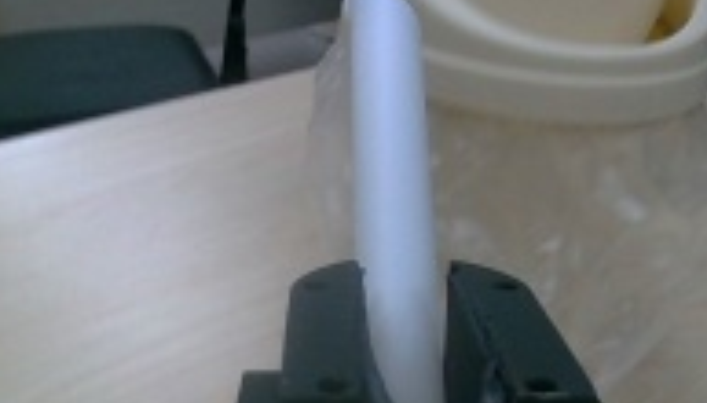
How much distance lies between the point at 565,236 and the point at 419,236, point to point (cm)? 17.7
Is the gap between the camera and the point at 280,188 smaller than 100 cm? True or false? true
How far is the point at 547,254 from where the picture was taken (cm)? 27.2
